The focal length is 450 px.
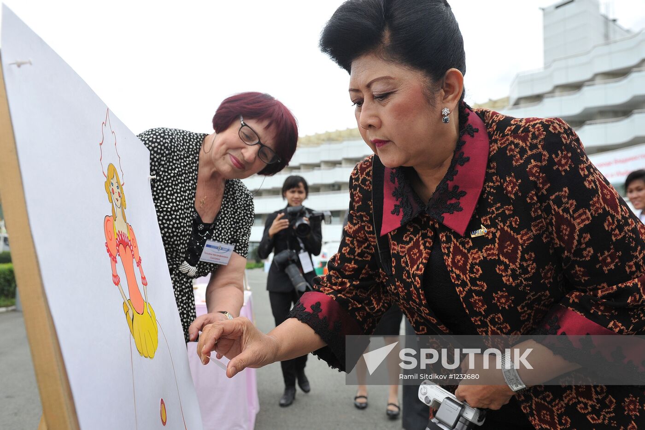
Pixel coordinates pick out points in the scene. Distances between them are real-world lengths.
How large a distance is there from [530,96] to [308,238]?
24.7m

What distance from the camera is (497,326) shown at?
96 centimetres

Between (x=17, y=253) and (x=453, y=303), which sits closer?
(x=17, y=253)

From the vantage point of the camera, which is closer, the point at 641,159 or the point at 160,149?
the point at 160,149

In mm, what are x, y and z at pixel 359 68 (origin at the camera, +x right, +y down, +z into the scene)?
(80, -321, 984)

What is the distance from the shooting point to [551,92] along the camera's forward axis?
2375 cm

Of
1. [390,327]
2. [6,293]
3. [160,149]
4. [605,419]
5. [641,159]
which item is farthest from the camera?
[641,159]

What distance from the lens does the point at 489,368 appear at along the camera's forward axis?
38.1 inches

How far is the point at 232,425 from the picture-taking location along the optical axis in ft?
8.72

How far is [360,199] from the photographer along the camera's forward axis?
1178mm

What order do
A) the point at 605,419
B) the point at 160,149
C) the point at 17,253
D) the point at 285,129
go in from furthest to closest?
the point at 285,129
the point at 160,149
the point at 605,419
the point at 17,253

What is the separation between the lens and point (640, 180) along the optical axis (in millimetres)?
3982

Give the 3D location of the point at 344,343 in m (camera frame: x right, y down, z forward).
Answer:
(0.06, 0.33, 1.16)

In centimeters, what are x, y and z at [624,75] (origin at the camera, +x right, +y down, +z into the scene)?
(1468, -680, 2184)

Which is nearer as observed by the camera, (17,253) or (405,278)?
(17,253)

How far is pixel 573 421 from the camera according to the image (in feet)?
3.03

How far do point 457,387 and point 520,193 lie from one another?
1.59 feet

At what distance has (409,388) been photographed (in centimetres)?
248

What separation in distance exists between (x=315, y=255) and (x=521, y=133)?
2.87 m

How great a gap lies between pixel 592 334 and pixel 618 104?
79.9 ft

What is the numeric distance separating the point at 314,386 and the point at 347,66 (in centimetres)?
334

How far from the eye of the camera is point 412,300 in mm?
1062

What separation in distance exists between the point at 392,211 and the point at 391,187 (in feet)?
0.23
